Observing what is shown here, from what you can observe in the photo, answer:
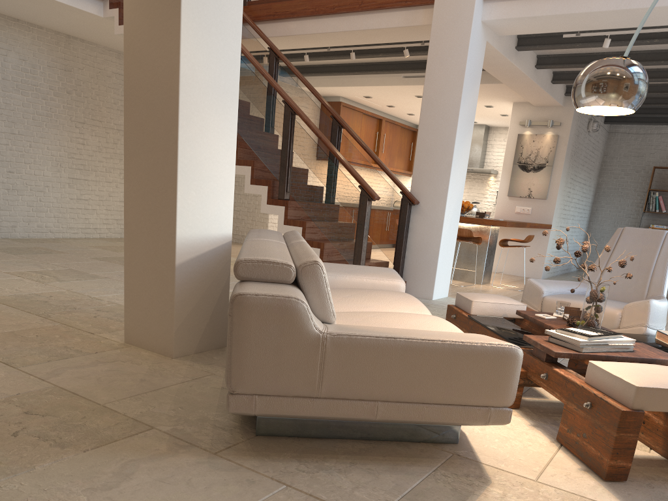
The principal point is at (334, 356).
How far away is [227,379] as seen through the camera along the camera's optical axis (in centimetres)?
206

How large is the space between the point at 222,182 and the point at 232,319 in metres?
1.62

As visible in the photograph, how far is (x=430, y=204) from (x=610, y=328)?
2727 millimetres

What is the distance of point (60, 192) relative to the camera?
8.55m

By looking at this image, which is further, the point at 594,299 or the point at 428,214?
the point at 428,214

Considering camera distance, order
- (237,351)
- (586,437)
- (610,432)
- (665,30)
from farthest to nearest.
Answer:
(665,30), (586,437), (610,432), (237,351)

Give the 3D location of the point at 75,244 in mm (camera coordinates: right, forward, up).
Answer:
(-3667, 8083, 1586)

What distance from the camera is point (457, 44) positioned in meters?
5.74

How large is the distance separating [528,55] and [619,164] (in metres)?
5.67

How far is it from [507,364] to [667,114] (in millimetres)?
10028

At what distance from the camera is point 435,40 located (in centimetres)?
586

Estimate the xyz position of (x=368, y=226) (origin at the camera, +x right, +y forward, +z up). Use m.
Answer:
(0.34, 5.62, 1.29)

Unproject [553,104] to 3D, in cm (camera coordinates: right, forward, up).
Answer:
(345, 893, 396)

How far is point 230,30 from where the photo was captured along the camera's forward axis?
3.12 metres

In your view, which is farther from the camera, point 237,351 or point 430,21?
point 430,21

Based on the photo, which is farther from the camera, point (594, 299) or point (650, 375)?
point (594, 299)

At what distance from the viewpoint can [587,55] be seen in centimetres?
713

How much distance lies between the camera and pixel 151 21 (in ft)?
9.70

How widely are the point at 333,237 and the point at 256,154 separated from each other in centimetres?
155

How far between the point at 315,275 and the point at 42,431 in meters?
1.23

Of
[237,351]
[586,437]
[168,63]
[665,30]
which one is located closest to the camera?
[237,351]

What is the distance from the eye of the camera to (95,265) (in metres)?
6.41

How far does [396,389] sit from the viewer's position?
2130mm
